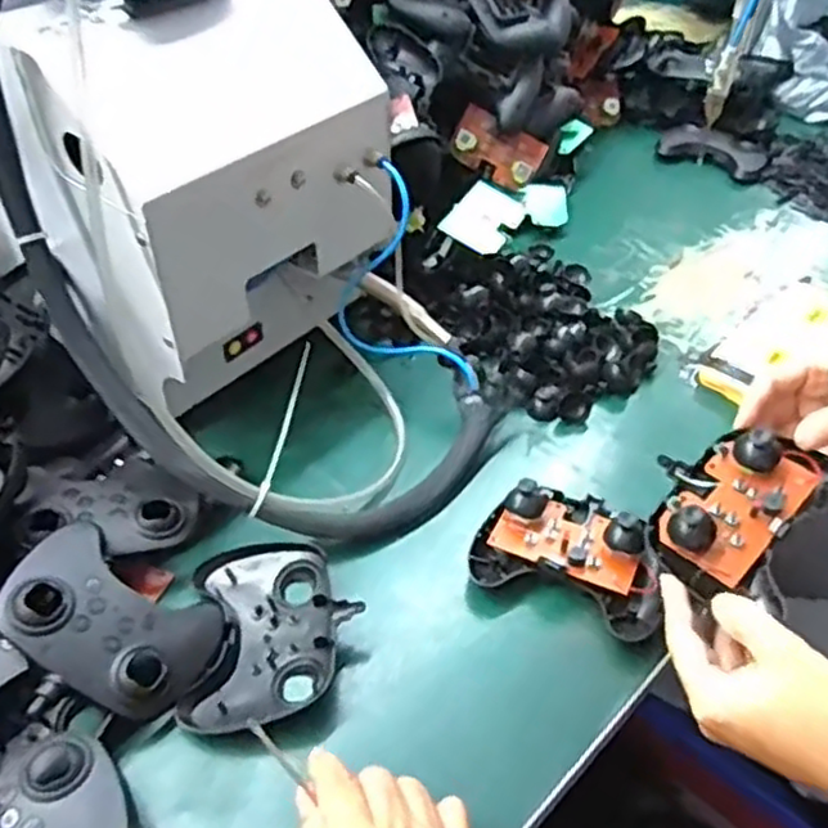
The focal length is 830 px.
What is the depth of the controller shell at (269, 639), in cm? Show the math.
Edge pixels: (267, 544), (267, 725)
Physical size ≈ 10.9 cm
Size in the image = 725 − 544 = 181 px
Depth = focal length × physical size ÷ size in the image = 830 × 10.9 ÷ 181 = 50.0 cm
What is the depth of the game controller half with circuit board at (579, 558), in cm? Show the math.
Edge pixels: (472, 541), (661, 613)
Physical size ≈ 13.1 cm
Size in the image = √((661 − 472)² + (613 − 541)²) = 202 px
Depth = focal length × physical size ÷ size in the image = 830 × 13.1 ÷ 202 = 53.8 cm
